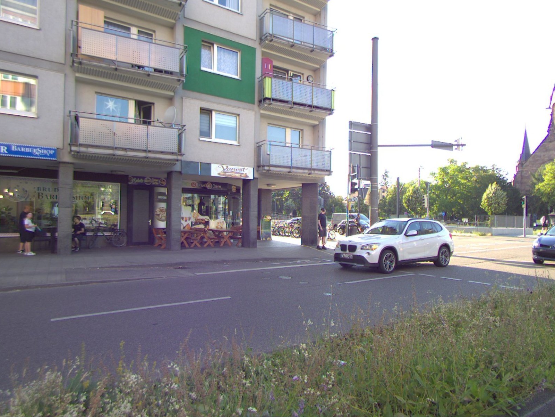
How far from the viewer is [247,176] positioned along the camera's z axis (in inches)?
604

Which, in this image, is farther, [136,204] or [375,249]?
[136,204]

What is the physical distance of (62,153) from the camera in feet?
37.7

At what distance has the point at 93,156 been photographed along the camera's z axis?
39.2 feet

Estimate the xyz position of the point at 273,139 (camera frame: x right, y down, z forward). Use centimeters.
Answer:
(-17, -293, 1514)

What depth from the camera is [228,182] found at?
19.1 metres

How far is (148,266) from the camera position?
10.1 m

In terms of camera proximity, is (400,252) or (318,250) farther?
(318,250)

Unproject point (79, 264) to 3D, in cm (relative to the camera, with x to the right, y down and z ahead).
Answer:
(-557, 151, 946)

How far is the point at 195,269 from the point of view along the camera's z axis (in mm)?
9749

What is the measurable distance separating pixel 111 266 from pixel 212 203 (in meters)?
12.3

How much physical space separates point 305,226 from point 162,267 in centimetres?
908

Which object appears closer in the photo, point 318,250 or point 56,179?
point 56,179

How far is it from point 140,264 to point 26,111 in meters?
6.27

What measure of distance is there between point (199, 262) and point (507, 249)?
14.1 meters

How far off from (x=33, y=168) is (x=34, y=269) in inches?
254

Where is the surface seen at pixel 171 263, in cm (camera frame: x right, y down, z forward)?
(-337, 166, 1073)

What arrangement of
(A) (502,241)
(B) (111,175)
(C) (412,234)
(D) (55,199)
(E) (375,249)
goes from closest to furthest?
1. (E) (375,249)
2. (C) (412,234)
3. (D) (55,199)
4. (B) (111,175)
5. (A) (502,241)

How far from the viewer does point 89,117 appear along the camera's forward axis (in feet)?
37.1

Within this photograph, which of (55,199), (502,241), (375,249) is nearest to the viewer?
(375,249)

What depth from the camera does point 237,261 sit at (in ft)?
37.8

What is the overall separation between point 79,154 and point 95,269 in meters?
4.71

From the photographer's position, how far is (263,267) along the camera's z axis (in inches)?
401
